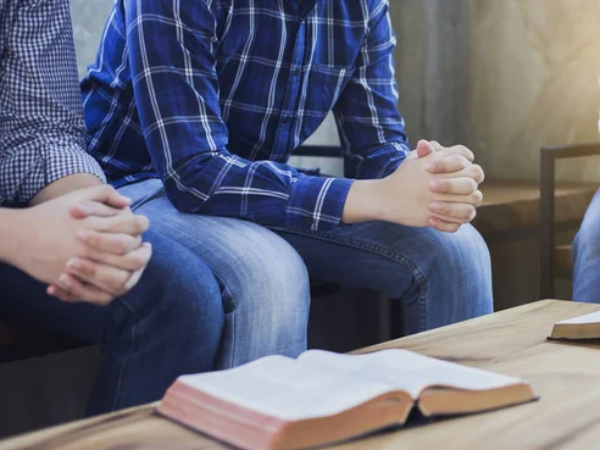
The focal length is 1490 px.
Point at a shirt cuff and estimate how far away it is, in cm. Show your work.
Position in the image: (60, 168)
Endpoints: (22, 187), (90, 156)
Apparent span = √((90 - 22)² + (187 - 156)²) = 75 px
Physical span ≈ 8.0 cm
Distance = focal length × physical span / apparent span = 1490 × 8.0 / 75 = 158.9 cm
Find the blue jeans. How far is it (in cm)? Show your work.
Position in the image: (326, 256)
Endpoints: (139, 212), (490, 285)
Apparent span = √((490 - 139)² + (285 - 212)²) = 359 px
Physical span ≈ 41.1 cm
Distance = focal length × physical span / apparent span = 1490 × 41.1 / 359 = 170.6 cm
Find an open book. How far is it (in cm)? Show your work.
Position in the image: (331, 396)
Endpoints: (159, 411), (528, 385)
Apparent span = √((528 - 159)² + (411 - 385)²) = 370 px
Physical span ≈ 29.6 cm
Distance = focal length × physical span / apparent span = 1490 × 29.6 / 370 = 119.2 cm
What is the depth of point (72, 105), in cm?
165.4
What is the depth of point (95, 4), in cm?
215.5
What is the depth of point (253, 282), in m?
1.561
